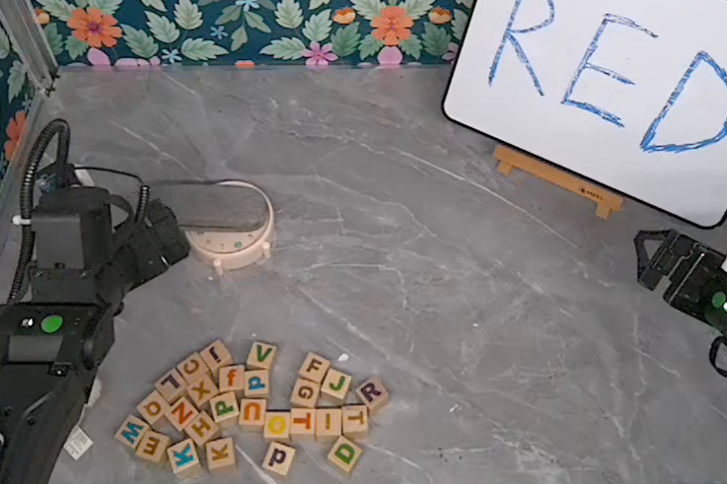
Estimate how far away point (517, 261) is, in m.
1.00
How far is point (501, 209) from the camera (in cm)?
105.7
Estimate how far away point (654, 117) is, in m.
0.96
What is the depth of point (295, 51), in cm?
124.6
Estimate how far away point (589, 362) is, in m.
0.91
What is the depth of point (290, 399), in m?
0.86
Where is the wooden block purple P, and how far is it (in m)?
(278, 459), 0.810 m
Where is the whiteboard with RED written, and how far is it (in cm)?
(665, 95), 94.7 cm
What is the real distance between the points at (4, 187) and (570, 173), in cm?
86.8
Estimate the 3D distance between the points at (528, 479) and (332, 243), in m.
0.39
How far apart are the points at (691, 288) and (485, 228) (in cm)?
36.8
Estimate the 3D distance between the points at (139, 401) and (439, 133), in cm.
58.0
